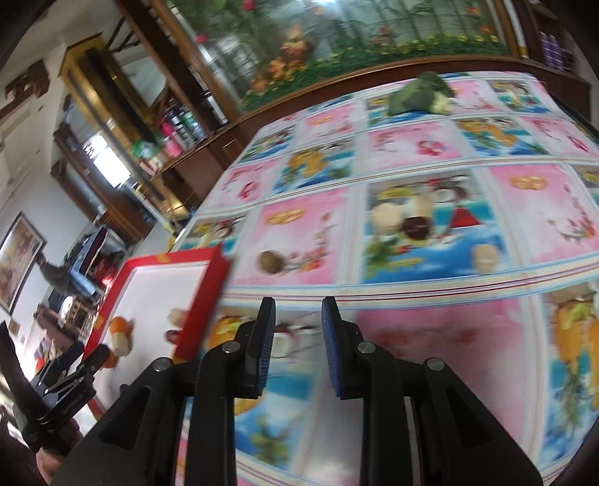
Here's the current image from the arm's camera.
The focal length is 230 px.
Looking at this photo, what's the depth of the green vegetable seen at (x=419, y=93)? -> 0.281 m or so.
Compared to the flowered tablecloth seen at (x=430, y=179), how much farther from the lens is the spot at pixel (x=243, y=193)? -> 0.175 m more distance.
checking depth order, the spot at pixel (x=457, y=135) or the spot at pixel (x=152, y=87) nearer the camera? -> It's the spot at pixel (x=457, y=135).
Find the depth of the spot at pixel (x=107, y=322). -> Its depth is about 0.287 m.
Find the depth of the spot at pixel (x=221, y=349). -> Around 0.076 m.
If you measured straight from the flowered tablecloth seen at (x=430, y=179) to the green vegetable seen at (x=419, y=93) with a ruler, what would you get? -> It comes to 0.210 m.
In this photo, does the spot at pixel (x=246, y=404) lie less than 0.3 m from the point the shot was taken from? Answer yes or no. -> Yes
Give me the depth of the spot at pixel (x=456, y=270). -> Approximately 0.138 m.
